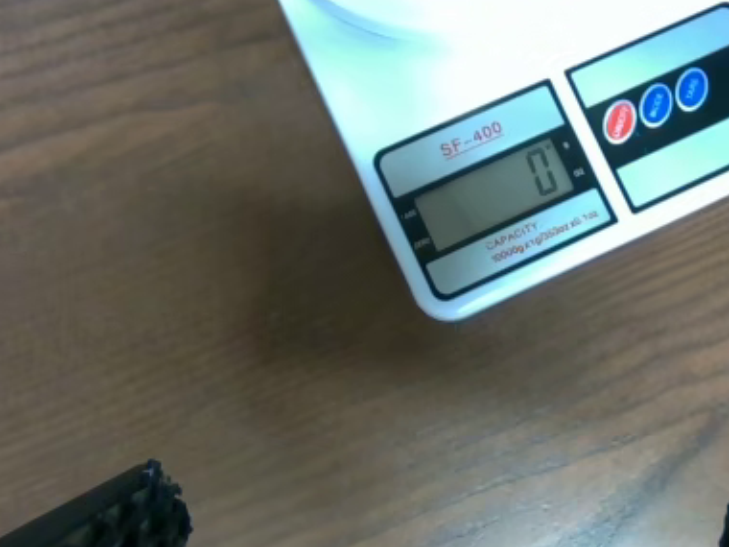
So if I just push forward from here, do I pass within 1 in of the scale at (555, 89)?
no

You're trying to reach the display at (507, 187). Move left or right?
right

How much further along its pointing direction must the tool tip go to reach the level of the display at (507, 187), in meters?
roughly 0.135 m

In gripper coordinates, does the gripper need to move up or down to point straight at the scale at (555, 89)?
up

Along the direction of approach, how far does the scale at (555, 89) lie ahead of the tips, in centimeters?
roughly 15.4 cm

